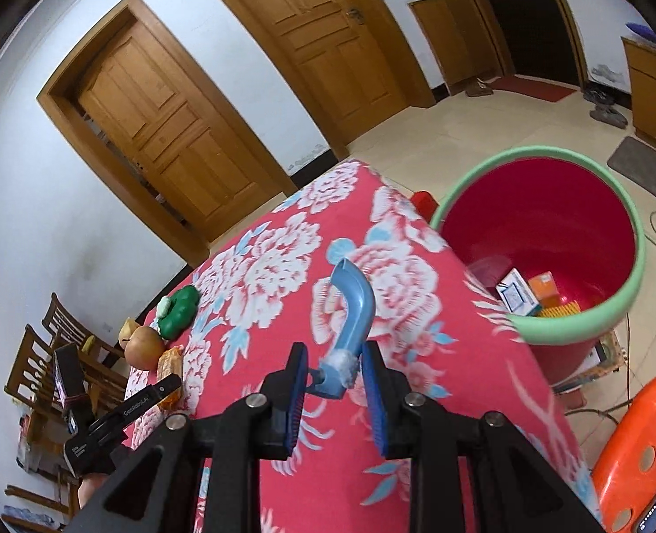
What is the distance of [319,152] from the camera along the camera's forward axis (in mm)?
1778

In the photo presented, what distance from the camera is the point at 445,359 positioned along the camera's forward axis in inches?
5.94

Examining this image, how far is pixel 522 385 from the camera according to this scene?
11.2cm

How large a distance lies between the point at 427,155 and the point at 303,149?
0.84 metres

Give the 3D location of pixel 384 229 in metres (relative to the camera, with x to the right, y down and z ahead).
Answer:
(0.055, -0.036, 0.261)

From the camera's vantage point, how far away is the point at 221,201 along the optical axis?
1.98 metres

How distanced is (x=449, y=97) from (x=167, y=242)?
2.49 metres

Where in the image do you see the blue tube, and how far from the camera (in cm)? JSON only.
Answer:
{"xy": [352, 310], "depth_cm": 13.8}

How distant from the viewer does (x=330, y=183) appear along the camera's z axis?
39.2 centimetres

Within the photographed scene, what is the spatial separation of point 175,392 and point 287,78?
5.829 feet

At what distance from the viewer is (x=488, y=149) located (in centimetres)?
110.5

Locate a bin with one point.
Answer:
(596, 323)

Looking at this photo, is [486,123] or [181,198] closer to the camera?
[486,123]

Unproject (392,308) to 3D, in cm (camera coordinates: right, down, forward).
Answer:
(4.8, 3.1, 19.8)

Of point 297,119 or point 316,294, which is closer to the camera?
point 316,294

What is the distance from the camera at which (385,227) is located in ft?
0.86

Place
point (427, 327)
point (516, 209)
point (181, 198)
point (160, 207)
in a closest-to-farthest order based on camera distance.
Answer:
point (427, 327) → point (516, 209) → point (160, 207) → point (181, 198)

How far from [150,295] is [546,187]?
2388mm

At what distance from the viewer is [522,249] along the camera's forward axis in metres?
0.34
